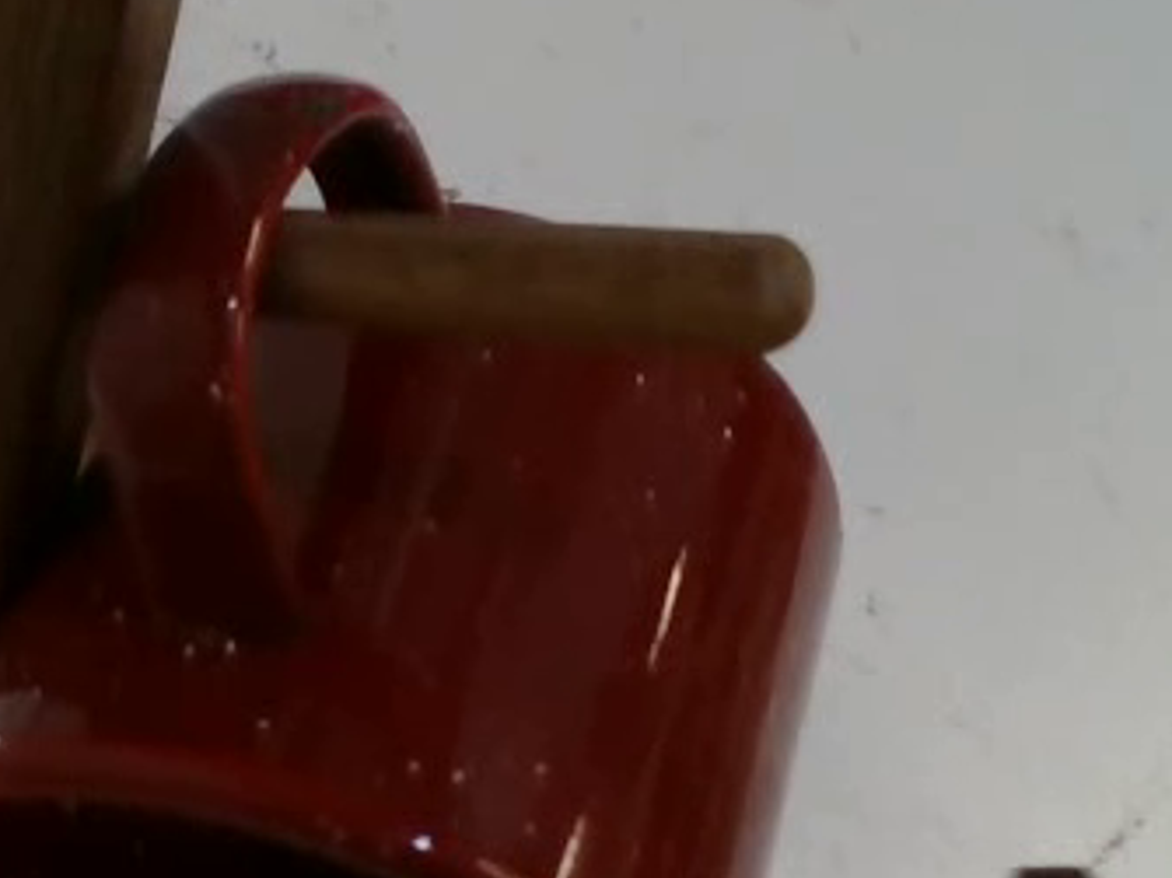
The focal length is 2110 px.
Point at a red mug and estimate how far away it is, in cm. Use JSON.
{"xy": [383, 718], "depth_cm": 18.7}
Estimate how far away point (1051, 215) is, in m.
0.429
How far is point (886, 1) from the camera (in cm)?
45.1
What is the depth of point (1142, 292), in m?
0.424
